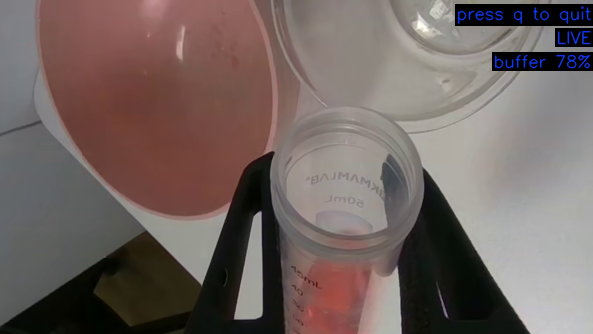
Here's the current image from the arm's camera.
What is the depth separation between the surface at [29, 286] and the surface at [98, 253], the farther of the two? 13.9 cm
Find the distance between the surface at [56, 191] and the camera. 53.5 cm
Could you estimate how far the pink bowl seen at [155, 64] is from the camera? 30.4 cm
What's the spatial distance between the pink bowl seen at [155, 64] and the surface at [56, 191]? 30.7 cm
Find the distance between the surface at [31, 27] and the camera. 34.8 cm
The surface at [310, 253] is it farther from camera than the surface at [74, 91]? no
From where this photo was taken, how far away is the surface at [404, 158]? 10.7 cm
